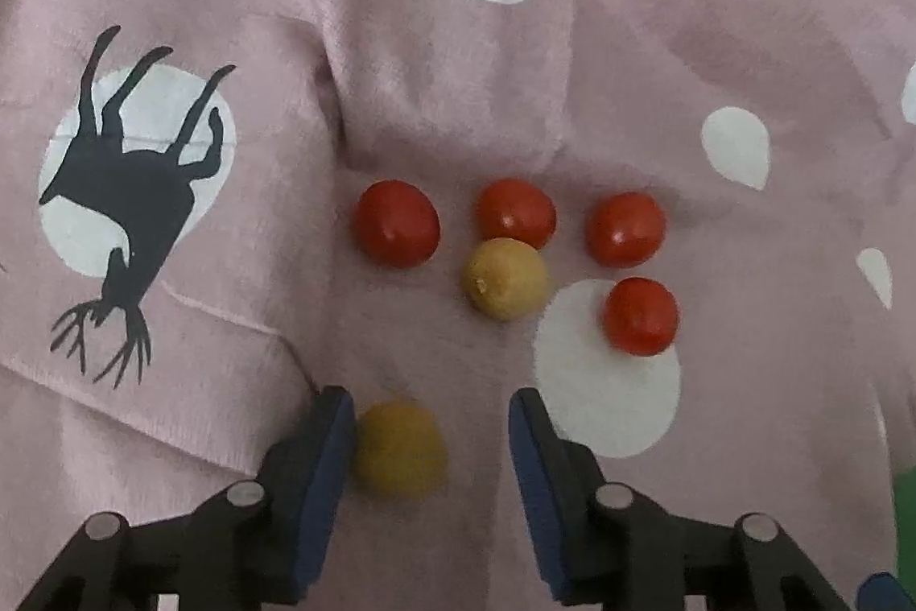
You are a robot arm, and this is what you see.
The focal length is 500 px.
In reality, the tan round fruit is 2.9 cm wide.
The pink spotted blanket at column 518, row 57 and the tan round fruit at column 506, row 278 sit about 8.8 cm from each other.
